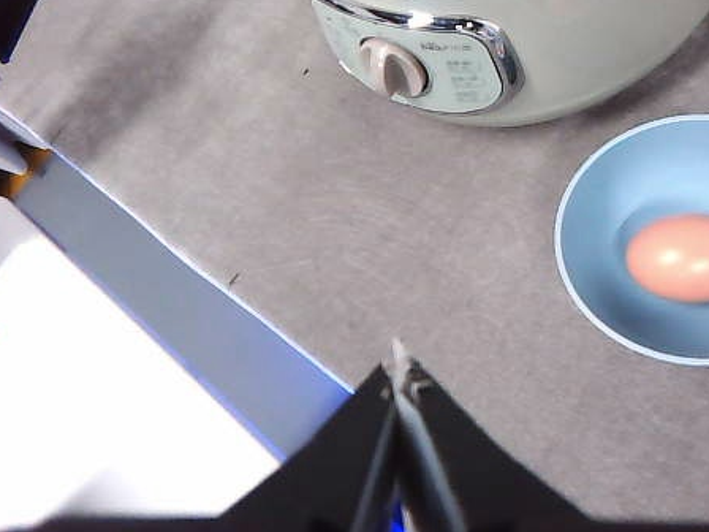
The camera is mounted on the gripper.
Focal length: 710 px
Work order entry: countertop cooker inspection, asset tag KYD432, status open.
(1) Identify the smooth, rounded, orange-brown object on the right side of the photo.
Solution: It is an egg.
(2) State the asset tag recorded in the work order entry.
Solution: The asset tag is KYD432.
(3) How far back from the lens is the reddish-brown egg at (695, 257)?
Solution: It's roughly 32.3 centimeters from the lens.
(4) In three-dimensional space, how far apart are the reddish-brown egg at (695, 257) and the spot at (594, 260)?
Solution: Close to 4.8 centimeters.
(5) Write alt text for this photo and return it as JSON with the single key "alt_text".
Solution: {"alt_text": "A close view of a grey surface with a brown egg in a blue bowl and a pale green appliance with a control knob, with a dark gripper at the bottom edge."}
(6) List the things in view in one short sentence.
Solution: In view are a blue bowl, an egg, a pale green appliance with a knob, a grey surface, and part of a dark gripper.
